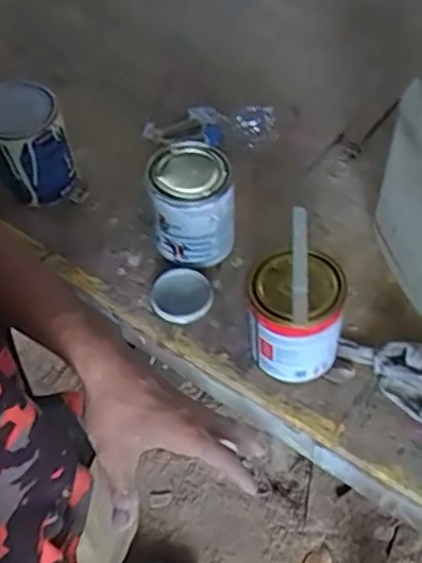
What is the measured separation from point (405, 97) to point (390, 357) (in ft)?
0.974

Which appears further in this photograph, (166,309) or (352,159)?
(352,159)

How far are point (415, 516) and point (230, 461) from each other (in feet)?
0.994

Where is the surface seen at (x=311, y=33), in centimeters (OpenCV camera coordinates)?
(18.2, -44.2, 114.9)

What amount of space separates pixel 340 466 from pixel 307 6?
0.860 metres

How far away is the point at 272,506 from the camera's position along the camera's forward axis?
145.3 cm

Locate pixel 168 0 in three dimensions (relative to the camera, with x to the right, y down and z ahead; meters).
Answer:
(-0.080, -0.551, 1.298)

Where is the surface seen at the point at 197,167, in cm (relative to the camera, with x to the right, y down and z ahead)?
(-1.6, -14.1, 80.6)

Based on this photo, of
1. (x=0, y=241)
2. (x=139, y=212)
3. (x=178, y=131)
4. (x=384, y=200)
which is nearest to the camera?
(x=0, y=241)

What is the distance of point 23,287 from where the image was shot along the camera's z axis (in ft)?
1.731

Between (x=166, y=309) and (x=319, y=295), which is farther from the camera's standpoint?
(x=166, y=309)

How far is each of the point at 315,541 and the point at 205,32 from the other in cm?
109.1

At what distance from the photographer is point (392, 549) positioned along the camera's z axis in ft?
4.429

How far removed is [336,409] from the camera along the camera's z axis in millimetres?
740

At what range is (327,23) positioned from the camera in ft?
3.933

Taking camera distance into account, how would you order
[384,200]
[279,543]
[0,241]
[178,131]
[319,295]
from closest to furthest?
1. [0,241]
2. [319,295]
3. [384,200]
4. [178,131]
5. [279,543]

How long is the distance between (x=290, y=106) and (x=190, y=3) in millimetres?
375

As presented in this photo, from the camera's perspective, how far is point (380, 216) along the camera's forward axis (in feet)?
2.673

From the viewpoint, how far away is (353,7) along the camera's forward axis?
118.1cm

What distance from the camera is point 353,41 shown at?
117.6 cm

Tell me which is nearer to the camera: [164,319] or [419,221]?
[419,221]

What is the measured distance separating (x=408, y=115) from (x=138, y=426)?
16.98 inches

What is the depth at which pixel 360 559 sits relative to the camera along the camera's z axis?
4.447 ft
